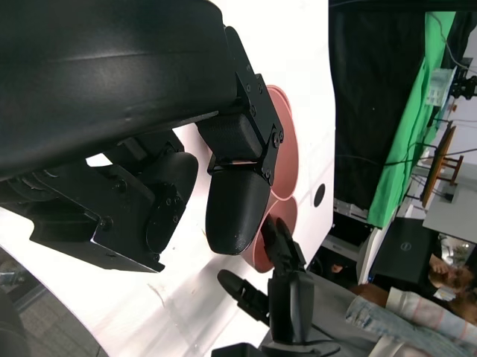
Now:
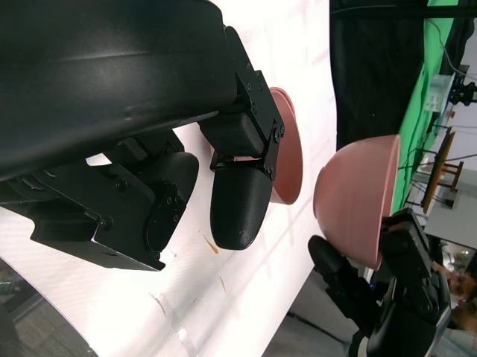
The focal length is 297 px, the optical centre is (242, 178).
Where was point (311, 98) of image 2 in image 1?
[310, 93]
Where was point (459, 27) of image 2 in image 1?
[462, 19]
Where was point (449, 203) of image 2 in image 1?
[449, 197]
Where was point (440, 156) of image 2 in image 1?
[440, 150]
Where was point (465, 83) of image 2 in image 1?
[467, 77]
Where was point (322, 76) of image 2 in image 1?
[321, 71]
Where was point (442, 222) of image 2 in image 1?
[441, 216]
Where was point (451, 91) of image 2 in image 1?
[452, 84]
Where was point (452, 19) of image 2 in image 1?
[454, 13]
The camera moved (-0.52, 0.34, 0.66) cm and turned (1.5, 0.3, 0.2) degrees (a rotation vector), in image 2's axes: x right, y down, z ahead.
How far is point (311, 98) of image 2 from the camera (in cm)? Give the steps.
Same point in image 1: (310, 93)
Lens distortion: small
Without the rotation = (310, 93) rotated by (-1.5, -0.3, -0.2) degrees = (308, 101)
Shift in x = 308 - 311 = -3 px, too small to triangulate
Depth by eye ≈ 51.7 cm
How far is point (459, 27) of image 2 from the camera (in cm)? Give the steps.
Same point in image 1: (462, 19)
Lens distortion: small
Without the rotation = (462, 19) rotated by (-1.5, -0.3, -0.2) degrees = (456, 29)
Shift in x = 456 - 459 = -3 px, too small to triangulate
Depth by eye ≈ 91.4 cm
